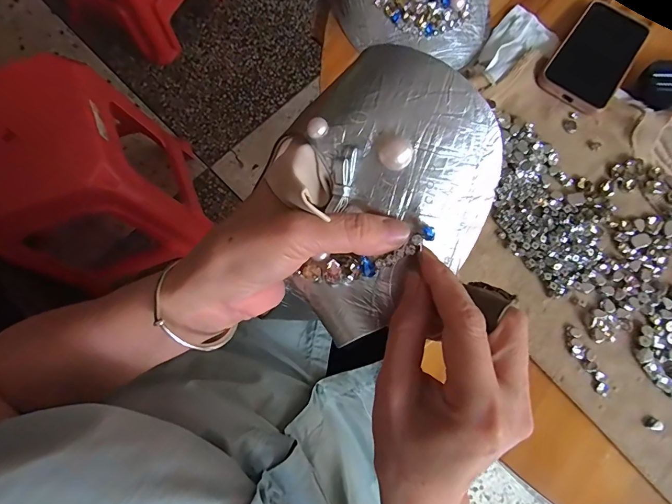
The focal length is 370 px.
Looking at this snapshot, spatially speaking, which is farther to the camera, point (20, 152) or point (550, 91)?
point (20, 152)

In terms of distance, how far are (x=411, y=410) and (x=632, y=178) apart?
1.115 feet

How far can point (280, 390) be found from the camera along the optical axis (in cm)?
33.8

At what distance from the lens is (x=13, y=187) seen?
630mm

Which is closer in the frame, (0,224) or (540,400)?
(540,400)

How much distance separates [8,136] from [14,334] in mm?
580

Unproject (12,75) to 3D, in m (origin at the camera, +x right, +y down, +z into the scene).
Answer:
(-0.574, -0.313, 0.647)

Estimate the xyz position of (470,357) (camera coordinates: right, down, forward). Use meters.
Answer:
(0.059, 0.046, 0.160)

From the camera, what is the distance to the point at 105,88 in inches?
28.82

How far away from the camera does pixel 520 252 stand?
34.0 centimetres

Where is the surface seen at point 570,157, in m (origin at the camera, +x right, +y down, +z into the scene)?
(0.232, -0.093, 0.360)

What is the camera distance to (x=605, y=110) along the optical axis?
0.373 meters

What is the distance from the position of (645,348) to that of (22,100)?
37.55 inches

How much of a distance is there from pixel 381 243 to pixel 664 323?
311mm

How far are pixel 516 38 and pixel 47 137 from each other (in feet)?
2.477

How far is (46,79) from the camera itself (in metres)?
0.652

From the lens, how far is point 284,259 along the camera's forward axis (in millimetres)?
182

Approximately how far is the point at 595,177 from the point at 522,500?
0.970 meters

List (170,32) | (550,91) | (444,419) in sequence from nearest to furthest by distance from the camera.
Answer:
(444,419), (550,91), (170,32)

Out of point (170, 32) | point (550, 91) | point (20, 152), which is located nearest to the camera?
point (550, 91)

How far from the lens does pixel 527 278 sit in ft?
1.105

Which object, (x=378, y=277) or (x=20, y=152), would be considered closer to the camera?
(x=378, y=277)

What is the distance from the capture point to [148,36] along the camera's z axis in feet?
3.776
